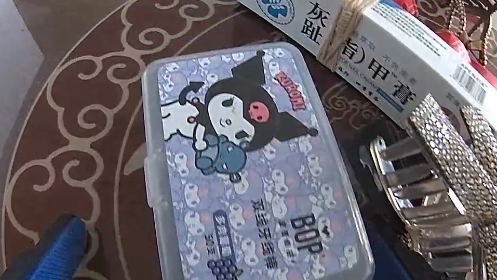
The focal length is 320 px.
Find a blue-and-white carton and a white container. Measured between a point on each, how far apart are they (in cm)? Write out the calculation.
Blue-and-white carton: pixel (395, 61), depth ≈ 11.8 cm
White container: pixel (253, 202), depth ≈ 9.2 cm
Gap in the image plane ≈ 8.0 cm
Depth gap = 11.8 − 9.2 = 2.6 cm
Straight-line distance = √(gap in the image plane² + depth gap²) = √(8.0² + 2.6²) = 8.4 cm
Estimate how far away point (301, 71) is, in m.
0.116
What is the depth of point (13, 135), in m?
0.143
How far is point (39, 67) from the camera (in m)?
0.164
